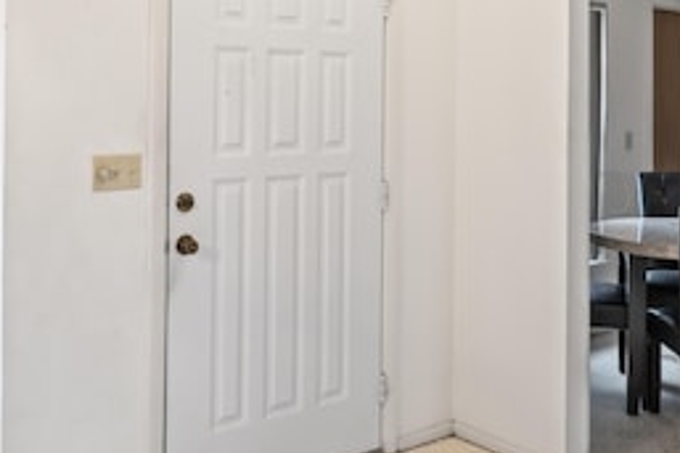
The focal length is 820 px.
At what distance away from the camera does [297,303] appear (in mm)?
3031

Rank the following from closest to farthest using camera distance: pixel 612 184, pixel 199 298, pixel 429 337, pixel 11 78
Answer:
pixel 11 78 → pixel 199 298 → pixel 429 337 → pixel 612 184

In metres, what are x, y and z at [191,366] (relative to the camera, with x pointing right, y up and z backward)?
(-0.48, -0.44, -2.81)

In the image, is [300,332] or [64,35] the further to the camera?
[300,332]

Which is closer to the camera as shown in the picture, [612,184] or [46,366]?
[46,366]

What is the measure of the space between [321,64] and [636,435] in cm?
203

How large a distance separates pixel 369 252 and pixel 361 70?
0.70 m

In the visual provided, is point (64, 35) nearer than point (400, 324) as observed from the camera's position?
Yes

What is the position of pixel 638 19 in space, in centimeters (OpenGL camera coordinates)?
(206, 142, -542)

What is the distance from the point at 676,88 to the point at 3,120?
4.83 meters

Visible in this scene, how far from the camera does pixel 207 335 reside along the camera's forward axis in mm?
2833

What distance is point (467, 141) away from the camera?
130 inches

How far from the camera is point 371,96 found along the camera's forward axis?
10.1ft

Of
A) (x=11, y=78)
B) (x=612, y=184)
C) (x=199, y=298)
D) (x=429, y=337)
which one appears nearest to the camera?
(x=11, y=78)

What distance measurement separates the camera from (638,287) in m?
3.53

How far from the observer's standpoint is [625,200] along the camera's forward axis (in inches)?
222

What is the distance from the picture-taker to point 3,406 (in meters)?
2.49

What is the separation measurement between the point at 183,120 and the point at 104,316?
650mm

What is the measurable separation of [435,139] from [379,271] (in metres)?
0.57

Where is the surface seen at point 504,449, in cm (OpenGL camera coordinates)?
(64, -83, -331)

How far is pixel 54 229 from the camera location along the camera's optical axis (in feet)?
8.13

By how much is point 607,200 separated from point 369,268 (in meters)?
2.89

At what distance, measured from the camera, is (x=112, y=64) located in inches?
98.5
